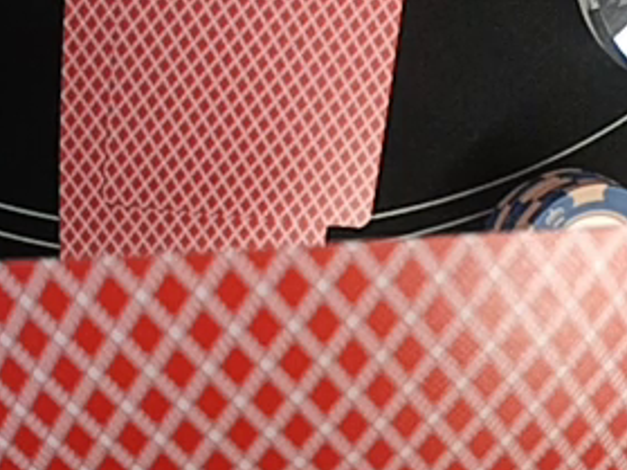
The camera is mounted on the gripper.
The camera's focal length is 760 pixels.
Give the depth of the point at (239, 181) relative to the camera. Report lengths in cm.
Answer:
17.4 cm
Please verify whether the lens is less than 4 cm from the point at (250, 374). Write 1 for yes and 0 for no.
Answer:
0
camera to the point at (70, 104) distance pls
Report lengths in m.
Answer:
0.163 m
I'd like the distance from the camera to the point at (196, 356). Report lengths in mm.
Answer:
52 mm
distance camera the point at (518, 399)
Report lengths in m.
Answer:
0.054 m
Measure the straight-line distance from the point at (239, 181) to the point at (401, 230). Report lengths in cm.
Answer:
4.1 cm
